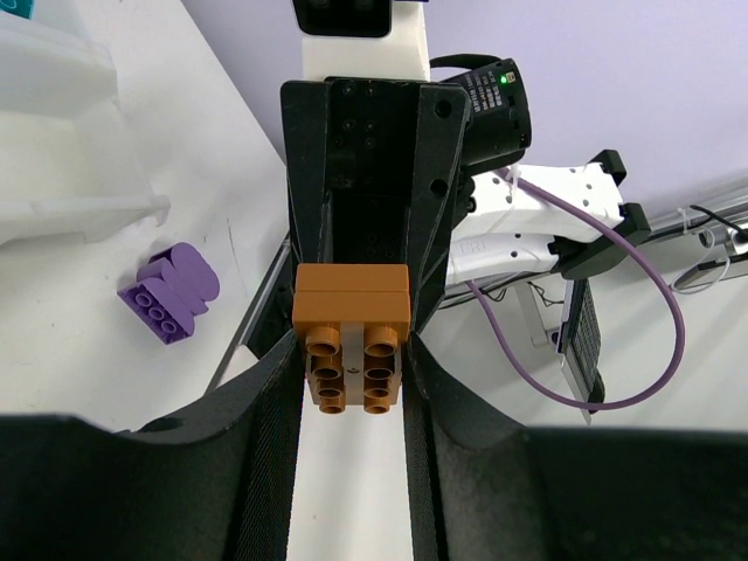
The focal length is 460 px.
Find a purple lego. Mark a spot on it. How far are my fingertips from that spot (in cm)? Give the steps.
Where the fingertips would meet: pixel (354, 337), depth ≈ 14.9 cm
Purple lego: pixel (175, 285), depth ≈ 39.9 cm
Ahead = object depth - fingertip depth = 39.9 - 14.9 = 25.0 cm
Right of the fingertips ≈ -16.6 cm
Down from the fingertips ≈ -1.6 cm
Distance = √(ahead² + right² + down²) = √(25.0² + (-16.6)² + (-1.6)²) = 30.1 cm
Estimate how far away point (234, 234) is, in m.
0.551
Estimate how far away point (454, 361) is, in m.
1.150
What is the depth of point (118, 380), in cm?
35.6
